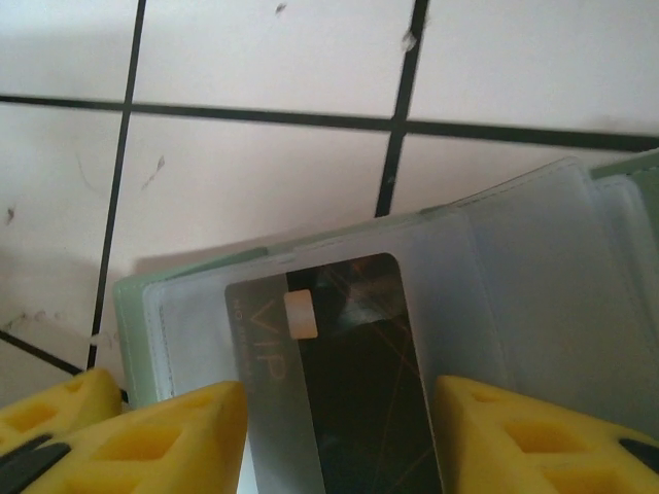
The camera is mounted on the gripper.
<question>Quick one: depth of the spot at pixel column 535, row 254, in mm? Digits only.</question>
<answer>88</answer>
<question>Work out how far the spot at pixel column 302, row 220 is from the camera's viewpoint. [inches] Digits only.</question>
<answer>4.5</answer>
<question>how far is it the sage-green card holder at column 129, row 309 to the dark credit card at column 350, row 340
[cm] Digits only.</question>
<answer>8.1</answer>
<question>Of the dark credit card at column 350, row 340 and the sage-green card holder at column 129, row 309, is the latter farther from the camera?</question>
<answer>Yes</answer>
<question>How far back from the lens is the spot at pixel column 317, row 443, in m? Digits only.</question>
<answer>0.102</answer>
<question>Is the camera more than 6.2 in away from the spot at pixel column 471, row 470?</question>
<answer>No</answer>
